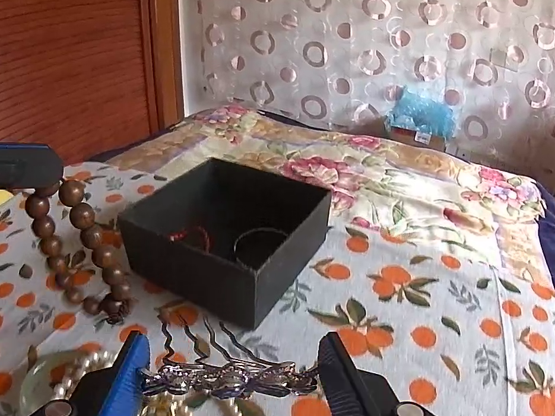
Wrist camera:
Input: Set the gripper width for the black box at <217, 201>: how wide is it in inches?
Output: 5.5 inches
Input: What depth would a depth sensor at the camera report for the black box at <217, 201> in inches?
Output: 14.3 inches
Input: How far away from the viewer does the bedspread at <451, 204> sit in inches?
Output: 37.1 inches
